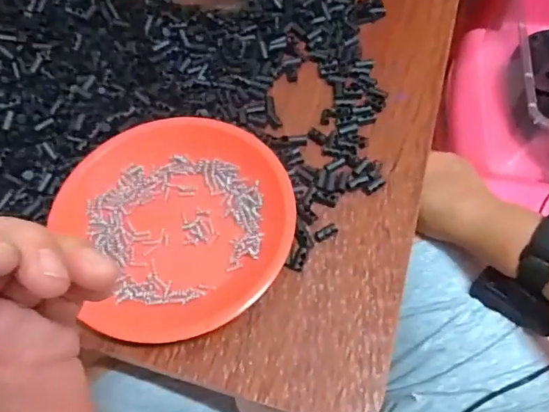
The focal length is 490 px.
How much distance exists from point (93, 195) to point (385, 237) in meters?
0.249

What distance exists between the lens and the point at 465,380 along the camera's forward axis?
1.383 ft

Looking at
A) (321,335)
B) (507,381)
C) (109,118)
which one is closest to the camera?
(321,335)

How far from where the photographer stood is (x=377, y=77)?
1.568 ft

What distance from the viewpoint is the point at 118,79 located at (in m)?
0.476

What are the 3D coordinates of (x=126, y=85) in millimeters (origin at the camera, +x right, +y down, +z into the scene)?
(-144, -117, 474)

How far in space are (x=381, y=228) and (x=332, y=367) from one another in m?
0.119

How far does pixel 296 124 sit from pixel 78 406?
324 mm

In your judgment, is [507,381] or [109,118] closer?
[507,381]

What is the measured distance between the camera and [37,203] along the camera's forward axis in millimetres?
426

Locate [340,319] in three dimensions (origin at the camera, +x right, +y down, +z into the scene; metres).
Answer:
(0.050, 0.085, 0.369)

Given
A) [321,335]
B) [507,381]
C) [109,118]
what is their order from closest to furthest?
[321,335] → [507,381] → [109,118]

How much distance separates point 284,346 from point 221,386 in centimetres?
5.4

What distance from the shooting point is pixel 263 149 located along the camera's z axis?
413mm

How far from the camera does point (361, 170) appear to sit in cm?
42.3

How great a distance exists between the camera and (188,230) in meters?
0.407

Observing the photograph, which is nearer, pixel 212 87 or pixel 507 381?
pixel 507 381

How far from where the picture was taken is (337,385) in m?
0.347

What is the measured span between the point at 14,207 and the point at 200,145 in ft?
0.566

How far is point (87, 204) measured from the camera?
413 millimetres

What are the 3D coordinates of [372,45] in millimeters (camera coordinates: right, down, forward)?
(100, -163, 498)

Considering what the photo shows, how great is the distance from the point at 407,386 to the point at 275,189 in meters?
0.222
